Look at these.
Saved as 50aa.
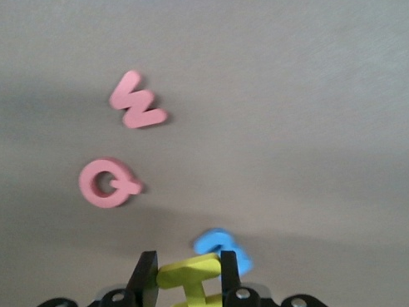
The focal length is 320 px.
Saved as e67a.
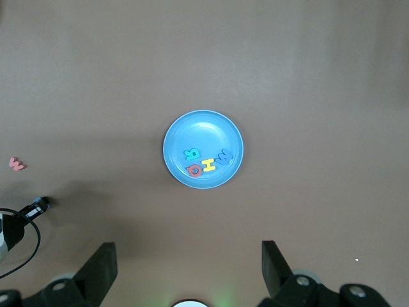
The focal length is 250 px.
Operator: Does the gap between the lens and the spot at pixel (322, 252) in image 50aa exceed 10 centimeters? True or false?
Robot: True.
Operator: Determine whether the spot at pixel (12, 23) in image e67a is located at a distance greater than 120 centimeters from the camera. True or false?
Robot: False.
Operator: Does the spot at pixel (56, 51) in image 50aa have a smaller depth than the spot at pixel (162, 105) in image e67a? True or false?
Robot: True.
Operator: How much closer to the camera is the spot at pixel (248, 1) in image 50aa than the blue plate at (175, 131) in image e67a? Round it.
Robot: 42 centimeters.
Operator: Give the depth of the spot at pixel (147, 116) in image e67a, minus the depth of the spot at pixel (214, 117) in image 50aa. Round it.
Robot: 41 centimeters.
